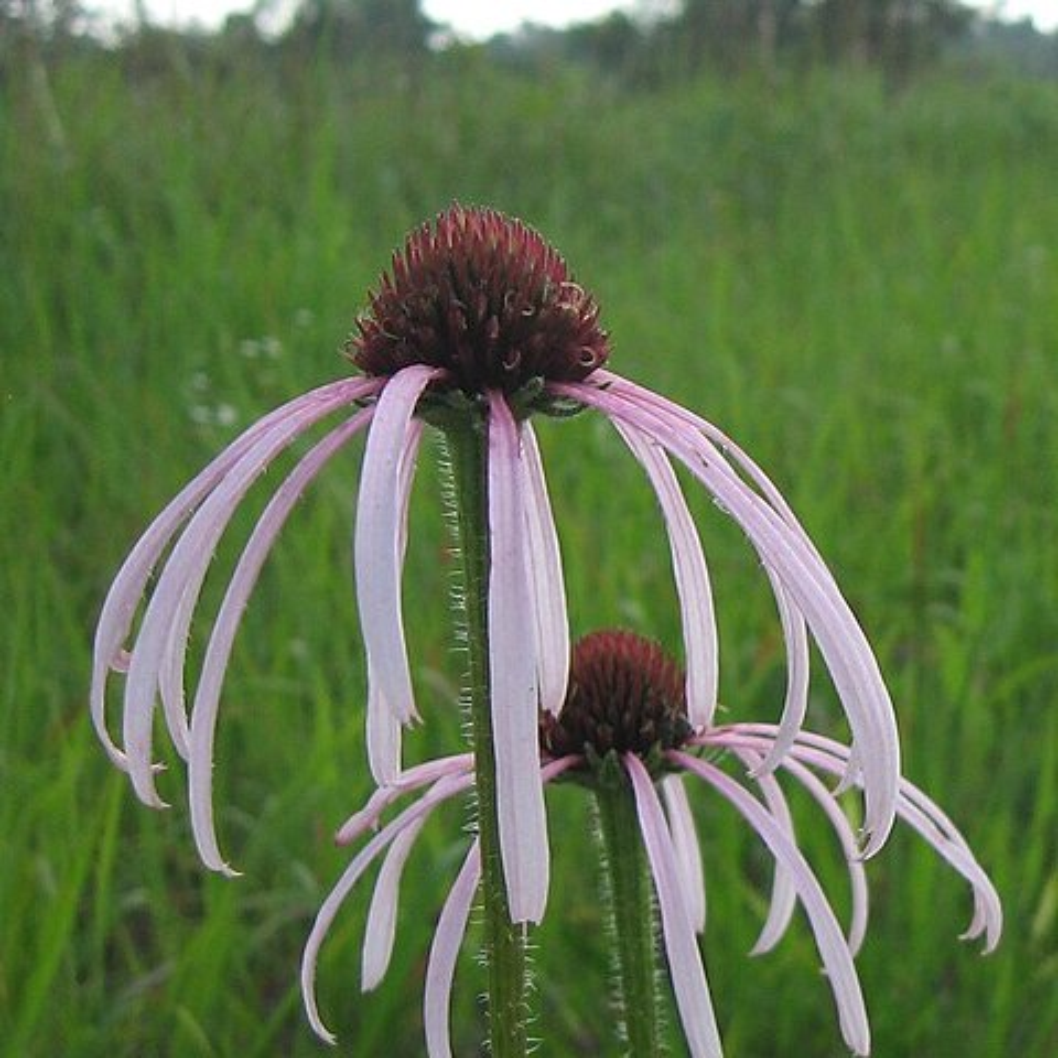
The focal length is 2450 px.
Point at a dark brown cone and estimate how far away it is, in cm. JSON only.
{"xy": [481, 307], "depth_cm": 29.7}
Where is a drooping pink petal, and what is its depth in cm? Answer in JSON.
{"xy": [514, 679], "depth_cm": 23.7}
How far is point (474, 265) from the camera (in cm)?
31.1
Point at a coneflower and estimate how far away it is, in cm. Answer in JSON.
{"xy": [481, 397], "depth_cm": 28.0}
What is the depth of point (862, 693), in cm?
25.7
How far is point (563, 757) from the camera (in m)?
0.339
